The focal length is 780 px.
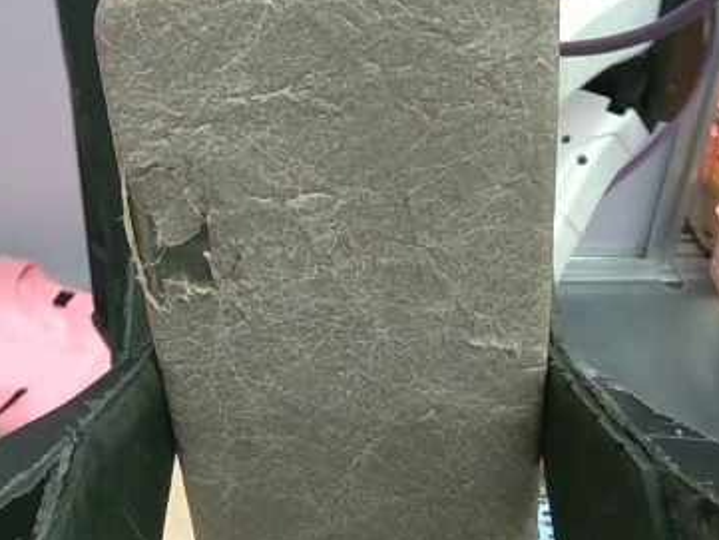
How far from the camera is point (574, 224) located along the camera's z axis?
0.531m

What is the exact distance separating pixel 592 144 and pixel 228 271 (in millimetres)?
444

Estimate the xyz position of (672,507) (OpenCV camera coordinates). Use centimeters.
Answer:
(3.4, 2.6, 8.5)

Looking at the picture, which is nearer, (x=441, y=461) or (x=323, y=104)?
(x=323, y=104)

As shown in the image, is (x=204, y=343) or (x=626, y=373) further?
(x=626, y=373)

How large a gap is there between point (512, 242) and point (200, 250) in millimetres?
48

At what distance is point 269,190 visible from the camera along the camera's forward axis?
114mm

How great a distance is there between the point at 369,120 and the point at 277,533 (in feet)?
0.260

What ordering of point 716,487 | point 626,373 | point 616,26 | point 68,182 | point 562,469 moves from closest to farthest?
point 716,487 < point 562,469 < point 616,26 < point 626,373 < point 68,182

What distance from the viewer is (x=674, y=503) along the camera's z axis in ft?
0.279

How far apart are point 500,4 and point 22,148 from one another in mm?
798

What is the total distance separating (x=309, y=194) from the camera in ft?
0.377

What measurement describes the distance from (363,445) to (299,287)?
32mm

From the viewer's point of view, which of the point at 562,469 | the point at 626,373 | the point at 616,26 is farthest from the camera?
the point at 626,373

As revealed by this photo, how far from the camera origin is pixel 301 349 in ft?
0.414

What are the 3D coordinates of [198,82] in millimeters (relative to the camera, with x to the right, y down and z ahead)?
(-22, -26, 108)

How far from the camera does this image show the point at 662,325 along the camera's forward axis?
0.791m

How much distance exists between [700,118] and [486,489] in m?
0.733

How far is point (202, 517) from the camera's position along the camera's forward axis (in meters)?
0.144

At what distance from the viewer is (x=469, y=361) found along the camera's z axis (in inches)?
5.01

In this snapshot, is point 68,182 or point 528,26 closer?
point 528,26

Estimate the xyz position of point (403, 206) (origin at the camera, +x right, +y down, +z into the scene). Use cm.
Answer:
(0.6, -0.9, 11.6)

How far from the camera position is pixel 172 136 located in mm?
111
